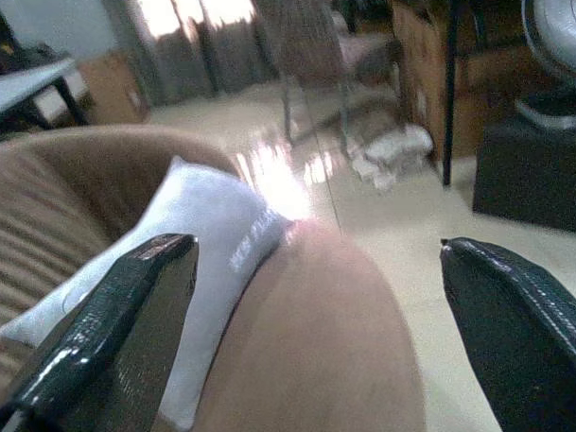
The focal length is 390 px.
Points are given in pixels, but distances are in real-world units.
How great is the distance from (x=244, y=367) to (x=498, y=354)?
489 mm

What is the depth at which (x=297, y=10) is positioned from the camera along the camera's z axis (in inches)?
52.79

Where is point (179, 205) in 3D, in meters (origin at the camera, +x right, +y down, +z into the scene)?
(-0.171, -0.016, 0.612)

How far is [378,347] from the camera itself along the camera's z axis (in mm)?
529

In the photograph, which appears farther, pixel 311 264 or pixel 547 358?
pixel 311 264

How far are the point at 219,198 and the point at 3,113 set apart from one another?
0.607 metres

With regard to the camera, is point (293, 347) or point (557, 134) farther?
point (557, 134)

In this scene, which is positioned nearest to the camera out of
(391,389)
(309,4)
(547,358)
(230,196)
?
(547,358)

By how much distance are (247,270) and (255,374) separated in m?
0.163

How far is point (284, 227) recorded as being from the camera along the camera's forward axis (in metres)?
0.704

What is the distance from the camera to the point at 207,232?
0.591 meters

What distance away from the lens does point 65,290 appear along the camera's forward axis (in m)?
0.511

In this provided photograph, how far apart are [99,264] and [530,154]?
1012 mm

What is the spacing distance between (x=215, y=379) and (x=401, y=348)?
0.256m

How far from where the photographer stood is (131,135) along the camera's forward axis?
73.1 cm

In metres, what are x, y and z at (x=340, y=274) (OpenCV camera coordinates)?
(0.085, 0.097, 0.638)

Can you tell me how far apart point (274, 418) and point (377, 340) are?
171 millimetres

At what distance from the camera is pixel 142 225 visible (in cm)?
59.2

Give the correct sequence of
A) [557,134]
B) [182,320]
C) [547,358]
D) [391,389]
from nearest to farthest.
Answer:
[547,358] → [182,320] → [391,389] → [557,134]

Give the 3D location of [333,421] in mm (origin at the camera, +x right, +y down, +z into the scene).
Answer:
(54, 243, 459)

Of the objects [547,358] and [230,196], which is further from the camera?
[230,196]

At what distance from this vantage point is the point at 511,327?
0.245ft

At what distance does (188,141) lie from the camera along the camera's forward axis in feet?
2.524
